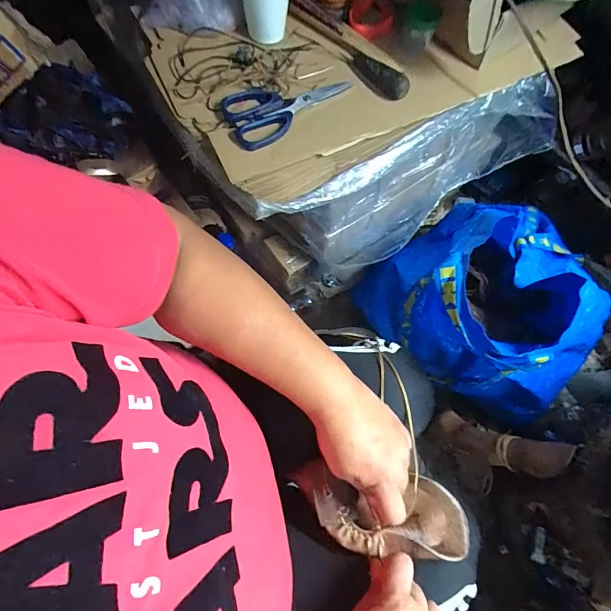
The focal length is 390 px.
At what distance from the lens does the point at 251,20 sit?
2.056 feet

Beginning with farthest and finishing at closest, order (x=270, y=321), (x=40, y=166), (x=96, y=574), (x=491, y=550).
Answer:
(x=491, y=550) → (x=270, y=321) → (x=40, y=166) → (x=96, y=574)

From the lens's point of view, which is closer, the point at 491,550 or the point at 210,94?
the point at 210,94

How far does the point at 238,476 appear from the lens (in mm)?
259

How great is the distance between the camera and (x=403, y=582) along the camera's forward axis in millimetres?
294

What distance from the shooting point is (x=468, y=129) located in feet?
1.880

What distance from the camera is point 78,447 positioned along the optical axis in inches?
6.89

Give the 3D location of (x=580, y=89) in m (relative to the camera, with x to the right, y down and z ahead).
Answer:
(0.471, -0.369, 0.657)

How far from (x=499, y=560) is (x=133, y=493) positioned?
0.787 m

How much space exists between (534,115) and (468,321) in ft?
1.320

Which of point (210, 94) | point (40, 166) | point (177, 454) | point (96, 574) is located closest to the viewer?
point (96, 574)

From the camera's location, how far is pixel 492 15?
46.3 cm

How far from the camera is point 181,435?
0.216m

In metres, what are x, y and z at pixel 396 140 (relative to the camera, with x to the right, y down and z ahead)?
(0.125, -0.225, 0.531)

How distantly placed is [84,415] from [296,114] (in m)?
0.436

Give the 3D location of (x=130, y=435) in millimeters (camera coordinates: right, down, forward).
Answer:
(-87, 65, 194)

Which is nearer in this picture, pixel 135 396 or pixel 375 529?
pixel 135 396

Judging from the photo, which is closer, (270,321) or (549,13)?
(270,321)

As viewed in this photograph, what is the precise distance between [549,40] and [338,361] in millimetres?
573

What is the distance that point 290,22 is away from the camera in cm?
55.5

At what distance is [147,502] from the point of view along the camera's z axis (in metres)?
0.190

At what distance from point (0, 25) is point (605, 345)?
1134 millimetres

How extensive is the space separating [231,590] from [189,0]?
69.4 centimetres
